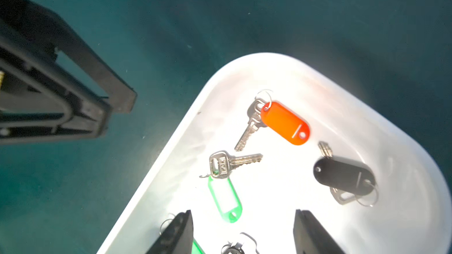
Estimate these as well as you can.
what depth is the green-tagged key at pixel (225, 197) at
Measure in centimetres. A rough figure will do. Approximately 19 centimetres.
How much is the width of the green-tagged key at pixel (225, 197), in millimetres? Approximately 24 millimetres.
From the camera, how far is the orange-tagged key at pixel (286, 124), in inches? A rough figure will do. Approximately 7 inches.
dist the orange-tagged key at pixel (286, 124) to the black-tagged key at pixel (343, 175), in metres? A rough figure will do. Approximately 0.06 metres.
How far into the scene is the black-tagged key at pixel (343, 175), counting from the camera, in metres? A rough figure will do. Approximately 0.17 metres.
